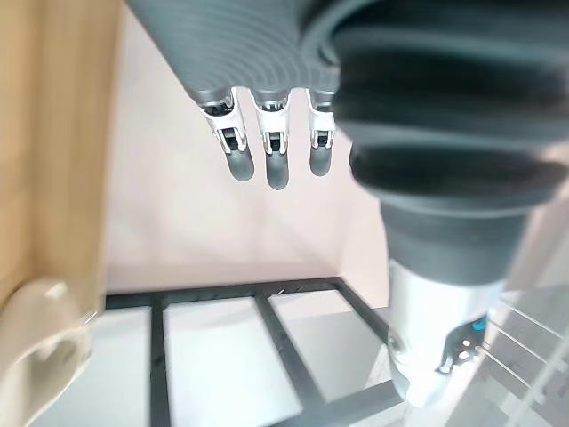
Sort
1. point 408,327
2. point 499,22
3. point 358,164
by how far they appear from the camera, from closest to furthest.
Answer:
point 499,22
point 358,164
point 408,327

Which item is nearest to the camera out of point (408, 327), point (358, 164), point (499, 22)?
point (499, 22)

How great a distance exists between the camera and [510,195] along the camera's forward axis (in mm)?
45

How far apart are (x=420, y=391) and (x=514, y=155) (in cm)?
9.0

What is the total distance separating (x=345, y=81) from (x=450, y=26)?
17 mm

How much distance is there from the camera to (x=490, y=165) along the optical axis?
0.045 m

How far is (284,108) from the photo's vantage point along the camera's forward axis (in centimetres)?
12.2

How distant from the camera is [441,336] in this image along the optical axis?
75 millimetres

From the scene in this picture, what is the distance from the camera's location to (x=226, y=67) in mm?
66

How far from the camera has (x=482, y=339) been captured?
76mm

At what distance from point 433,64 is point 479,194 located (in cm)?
2.2

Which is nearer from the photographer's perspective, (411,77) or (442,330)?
(411,77)

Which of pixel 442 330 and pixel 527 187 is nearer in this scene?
pixel 527 187

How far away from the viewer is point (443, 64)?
0.131 ft

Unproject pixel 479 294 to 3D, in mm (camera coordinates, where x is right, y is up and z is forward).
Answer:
(44, -17, 63)

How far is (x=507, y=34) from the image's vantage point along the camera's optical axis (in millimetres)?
36

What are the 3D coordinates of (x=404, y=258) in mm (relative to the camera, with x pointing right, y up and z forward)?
(27, -9, 65)

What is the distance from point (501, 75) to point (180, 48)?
67 millimetres

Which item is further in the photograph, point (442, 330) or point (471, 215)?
point (442, 330)

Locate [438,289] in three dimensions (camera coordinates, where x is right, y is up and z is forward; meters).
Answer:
(0.036, -0.017, 0.065)

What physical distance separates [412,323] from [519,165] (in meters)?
0.050

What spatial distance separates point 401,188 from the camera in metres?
0.050

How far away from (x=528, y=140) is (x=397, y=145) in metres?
0.019
